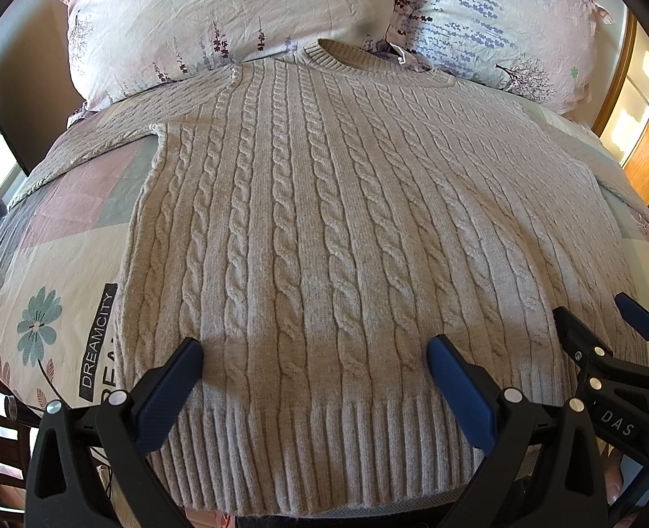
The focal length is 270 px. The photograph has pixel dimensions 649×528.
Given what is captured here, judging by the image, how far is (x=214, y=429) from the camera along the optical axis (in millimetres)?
91

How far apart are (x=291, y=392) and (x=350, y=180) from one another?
0.122 meters

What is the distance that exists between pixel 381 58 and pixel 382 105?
6.96 inches

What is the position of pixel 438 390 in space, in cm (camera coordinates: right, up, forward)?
(5.0, -5.5, 10.0)

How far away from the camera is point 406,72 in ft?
0.954

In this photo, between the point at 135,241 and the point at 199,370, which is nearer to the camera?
the point at 199,370

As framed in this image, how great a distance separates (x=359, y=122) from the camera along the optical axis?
0.645 feet

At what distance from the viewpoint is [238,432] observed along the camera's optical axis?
9.1 centimetres

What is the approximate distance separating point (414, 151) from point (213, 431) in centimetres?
21.0

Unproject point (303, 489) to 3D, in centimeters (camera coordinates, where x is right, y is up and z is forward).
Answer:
(-0.8, -9.1, 8.0)

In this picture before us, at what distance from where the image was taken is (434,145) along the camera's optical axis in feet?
0.609

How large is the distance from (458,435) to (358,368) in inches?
2.25

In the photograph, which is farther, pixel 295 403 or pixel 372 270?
pixel 372 270

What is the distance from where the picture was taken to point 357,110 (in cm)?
20.9

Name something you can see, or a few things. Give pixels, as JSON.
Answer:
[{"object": "beige cable-knit sweater", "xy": [318, 226]}, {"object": "patterned bedsheet", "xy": [56, 261]}]

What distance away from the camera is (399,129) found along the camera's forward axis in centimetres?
19.5

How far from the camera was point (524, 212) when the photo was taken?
5.96 inches
